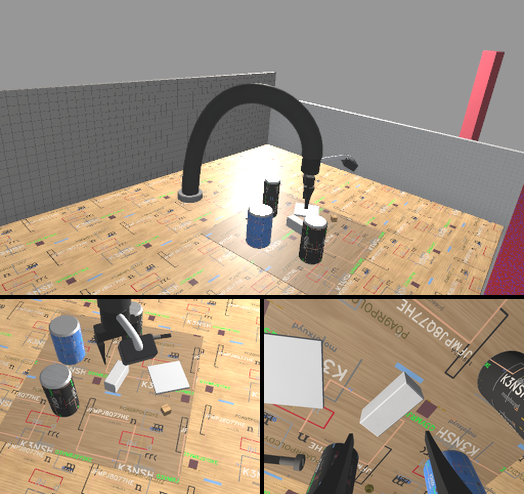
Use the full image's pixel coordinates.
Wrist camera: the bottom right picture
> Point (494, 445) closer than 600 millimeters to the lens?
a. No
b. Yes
b.
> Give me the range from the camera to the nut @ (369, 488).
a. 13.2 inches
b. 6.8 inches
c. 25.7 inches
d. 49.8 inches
a.
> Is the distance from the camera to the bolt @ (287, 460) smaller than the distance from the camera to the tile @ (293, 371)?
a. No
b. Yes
a.
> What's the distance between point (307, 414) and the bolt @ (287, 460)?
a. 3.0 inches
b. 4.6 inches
a.
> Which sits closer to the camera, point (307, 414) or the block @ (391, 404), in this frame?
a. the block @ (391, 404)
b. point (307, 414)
a.
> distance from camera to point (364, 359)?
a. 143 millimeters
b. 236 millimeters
b.
